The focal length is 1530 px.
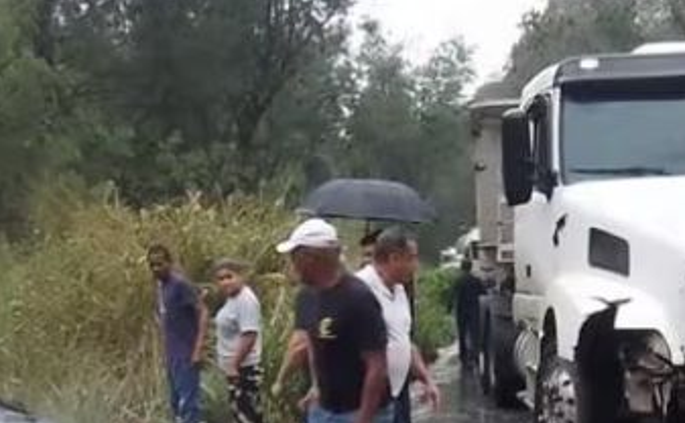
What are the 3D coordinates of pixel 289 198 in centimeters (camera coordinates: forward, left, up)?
(2290, 79, 20)

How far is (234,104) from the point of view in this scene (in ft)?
111

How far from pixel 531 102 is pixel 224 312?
2.84 meters

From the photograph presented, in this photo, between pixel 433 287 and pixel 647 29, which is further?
pixel 647 29

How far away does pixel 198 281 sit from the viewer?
51.2ft

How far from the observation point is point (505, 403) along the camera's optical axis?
51.1ft

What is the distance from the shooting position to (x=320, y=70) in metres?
37.5

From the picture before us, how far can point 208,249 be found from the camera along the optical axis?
1574cm

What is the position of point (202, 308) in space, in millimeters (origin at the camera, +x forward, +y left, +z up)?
(11848, 1090, -750)

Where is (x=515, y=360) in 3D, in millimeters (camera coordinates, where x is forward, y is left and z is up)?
(14519, -1626, -1411)

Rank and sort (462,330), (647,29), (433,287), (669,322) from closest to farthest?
1. (669,322)
2. (462,330)
3. (433,287)
4. (647,29)

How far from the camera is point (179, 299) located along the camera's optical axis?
11.7 m

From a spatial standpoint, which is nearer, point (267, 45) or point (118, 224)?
point (118, 224)

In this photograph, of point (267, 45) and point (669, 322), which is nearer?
point (669, 322)

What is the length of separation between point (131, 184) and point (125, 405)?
1682 centimetres

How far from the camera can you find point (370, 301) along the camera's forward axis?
710 cm

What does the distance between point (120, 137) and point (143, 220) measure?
13.3 metres

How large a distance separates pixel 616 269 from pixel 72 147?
691 inches

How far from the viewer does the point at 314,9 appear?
34.3 metres

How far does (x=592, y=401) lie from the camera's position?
33.0 feet

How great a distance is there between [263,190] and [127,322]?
24.1 ft

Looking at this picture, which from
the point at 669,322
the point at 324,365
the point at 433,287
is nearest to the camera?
the point at 324,365

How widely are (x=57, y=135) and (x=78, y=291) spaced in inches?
477
